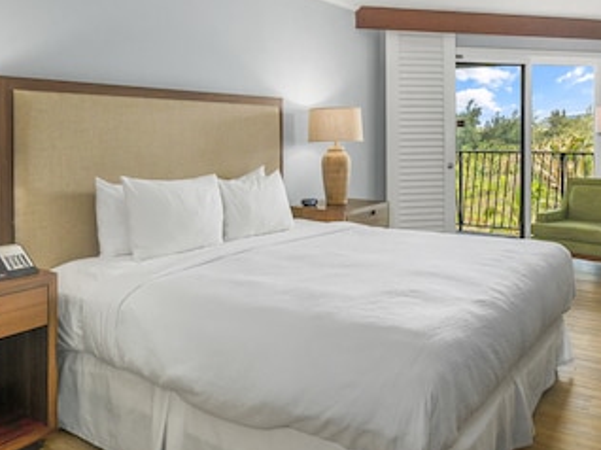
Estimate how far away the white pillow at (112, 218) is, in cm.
284.8
